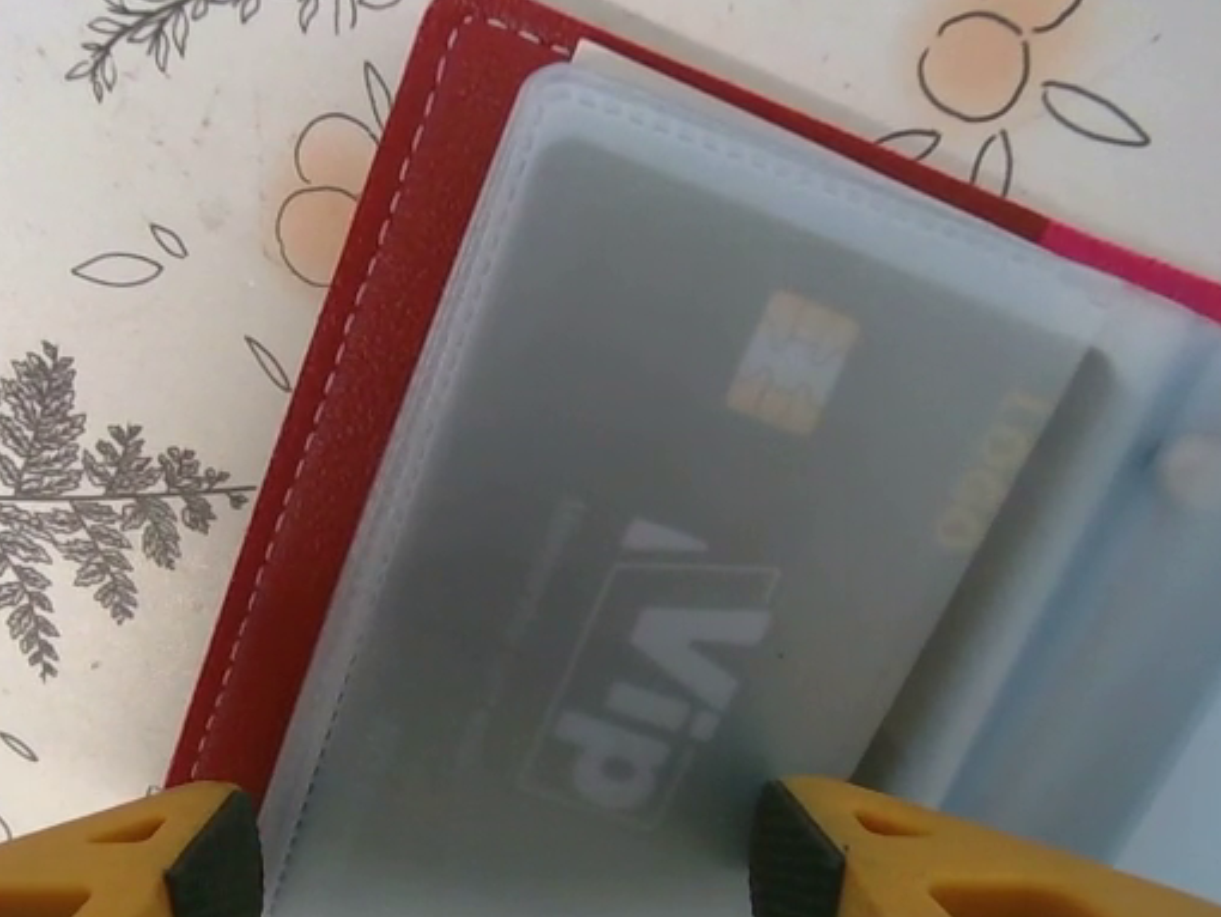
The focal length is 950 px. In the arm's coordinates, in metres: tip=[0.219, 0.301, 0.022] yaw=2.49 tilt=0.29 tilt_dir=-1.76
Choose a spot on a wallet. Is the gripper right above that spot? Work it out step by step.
Wallet: pixel (726, 451)
Spot straight below the gripper: (510, 820)
Offset right in the image ~ 0.019 m
Offset up in the image ~ 0.038 m
Image right, in the arm's axes = (cos(yaw), sin(yaw)) = (cos(2.49), sin(2.49)) = (-0.795, 0.606)
Image up, in the arm's axes = (-sin(yaw), cos(yaw)) = (-0.606, -0.795)
Move = offset right * image right + offset up * image up = 0.019 * (-0.795, 0.606) + 0.038 * (-0.606, -0.795) = (-0.038, -0.019) m
Goal = tip + move = (0.219, 0.301) + (-0.038, -0.019) = (0.181, 0.282) m
Distance to move = sqrt((-0.038)**2 + (-0.019)**2) = 0.042 m
Lined up (within 0.02 m)? 0.042 >= 0.02, so no
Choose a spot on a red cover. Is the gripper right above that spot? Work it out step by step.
Red cover: pixel (487, 37)
Spot straight below the gripper: (510, 820)
Offset right in the image ~ -0.003 m
Offset up in the image ~ 0.075 m
Image right, in the arm's axes = (cos(yaw), sin(yaw)) = (cos(2.49), sin(2.49)) = (-0.795, 0.606)
Image up, in the arm's axes = (-sin(yaw), cos(yaw)) = (-0.606, -0.795)
Move = offset right * image right + offset up * image up = -0.003 * (-0.795, 0.606) + 0.075 * (-0.606, -0.795) = (-0.043, -0.061) m
Goal = tip + move = (0.219, 0.301) + (-0.043, -0.061) = (0.176, 0.240) m
Distance to move = sqrt((-0.043)**2 + (-0.061)**2) = 0.075 m
Lined up (within 0.02 m)? 0.075 >= 0.02, so no
